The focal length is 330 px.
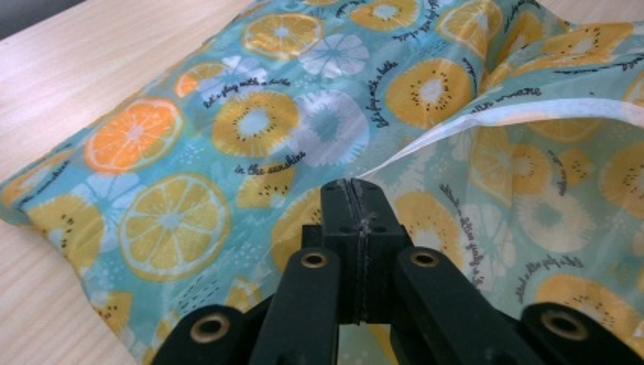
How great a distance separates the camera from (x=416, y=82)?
179 mm

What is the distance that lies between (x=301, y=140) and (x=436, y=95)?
75mm

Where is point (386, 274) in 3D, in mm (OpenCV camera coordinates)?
(15, 22, 78)

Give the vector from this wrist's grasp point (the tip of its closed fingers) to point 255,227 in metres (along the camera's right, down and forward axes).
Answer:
(-0.039, 0.012, 0.033)

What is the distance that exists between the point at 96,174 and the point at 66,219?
0.084 ft

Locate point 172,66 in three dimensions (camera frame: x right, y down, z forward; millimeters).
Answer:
(-129, -101, 283)

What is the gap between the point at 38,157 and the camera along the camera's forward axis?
0.23m

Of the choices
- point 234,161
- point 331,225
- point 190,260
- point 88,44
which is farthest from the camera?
point 88,44

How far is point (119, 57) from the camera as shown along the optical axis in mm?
291

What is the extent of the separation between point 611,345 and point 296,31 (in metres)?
0.22

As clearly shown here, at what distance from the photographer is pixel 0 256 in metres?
0.20

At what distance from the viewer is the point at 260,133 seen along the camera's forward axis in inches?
6.66

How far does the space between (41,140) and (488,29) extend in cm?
31.7

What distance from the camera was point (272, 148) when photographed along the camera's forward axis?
0.16m

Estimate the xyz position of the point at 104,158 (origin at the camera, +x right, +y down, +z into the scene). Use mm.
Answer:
(-113, -12, 170)

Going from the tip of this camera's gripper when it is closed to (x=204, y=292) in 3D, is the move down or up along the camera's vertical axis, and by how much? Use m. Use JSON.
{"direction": "down", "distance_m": 0.037}

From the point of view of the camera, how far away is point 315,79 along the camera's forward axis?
18.8 cm

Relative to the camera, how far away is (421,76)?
7.11 inches

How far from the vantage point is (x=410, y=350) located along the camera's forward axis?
67mm

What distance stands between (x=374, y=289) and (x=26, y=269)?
0.710 feet

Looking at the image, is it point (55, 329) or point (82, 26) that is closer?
point (55, 329)

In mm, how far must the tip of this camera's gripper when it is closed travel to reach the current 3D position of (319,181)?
46

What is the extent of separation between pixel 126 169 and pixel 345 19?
16.4 centimetres

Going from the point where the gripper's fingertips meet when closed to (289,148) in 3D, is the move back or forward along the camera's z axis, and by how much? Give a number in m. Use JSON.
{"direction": "forward", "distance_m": 0.050}

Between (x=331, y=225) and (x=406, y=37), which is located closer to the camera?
(x=331, y=225)

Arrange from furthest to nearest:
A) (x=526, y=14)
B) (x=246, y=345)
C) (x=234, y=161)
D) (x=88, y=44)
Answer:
(x=88, y=44) → (x=526, y=14) → (x=234, y=161) → (x=246, y=345)

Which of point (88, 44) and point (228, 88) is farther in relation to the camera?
point (88, 44)
